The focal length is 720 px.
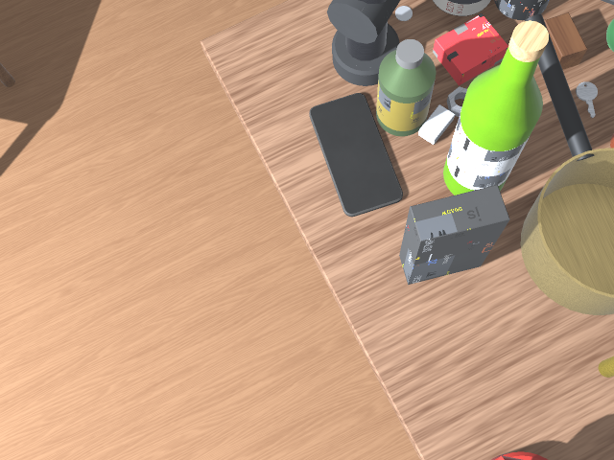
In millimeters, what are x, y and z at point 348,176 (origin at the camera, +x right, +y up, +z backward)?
(52, 66, -897)

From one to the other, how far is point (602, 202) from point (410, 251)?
268 mm

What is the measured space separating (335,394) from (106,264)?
57.5 cm

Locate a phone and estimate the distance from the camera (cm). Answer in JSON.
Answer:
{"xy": [355, 154], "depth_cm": 90.6}

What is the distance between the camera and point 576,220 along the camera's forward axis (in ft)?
2.841

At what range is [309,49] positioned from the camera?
967 mm

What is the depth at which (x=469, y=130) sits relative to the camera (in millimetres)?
737

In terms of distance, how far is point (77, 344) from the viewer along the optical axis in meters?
1.543

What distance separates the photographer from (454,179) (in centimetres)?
85.6

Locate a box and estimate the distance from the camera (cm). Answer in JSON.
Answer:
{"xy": [452, 234], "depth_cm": 69.7}

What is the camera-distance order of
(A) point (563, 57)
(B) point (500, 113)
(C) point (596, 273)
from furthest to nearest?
(A) point (563, 57)
(C) point (596, 273)
(B) point (500, 113)

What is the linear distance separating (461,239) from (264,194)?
94.3 centimetres

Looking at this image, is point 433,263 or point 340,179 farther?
point 340,179

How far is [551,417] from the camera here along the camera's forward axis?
0.801 metres

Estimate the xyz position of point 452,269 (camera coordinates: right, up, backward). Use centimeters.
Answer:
(16.8, -4.6, -83.8)

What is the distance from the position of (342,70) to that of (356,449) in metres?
0.825

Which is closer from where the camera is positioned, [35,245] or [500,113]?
[500,113]

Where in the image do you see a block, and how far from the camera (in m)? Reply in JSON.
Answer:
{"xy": [566, 40], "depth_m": 0.903}

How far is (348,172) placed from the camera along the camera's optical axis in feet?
2.947

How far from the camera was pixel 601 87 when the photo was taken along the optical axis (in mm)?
923
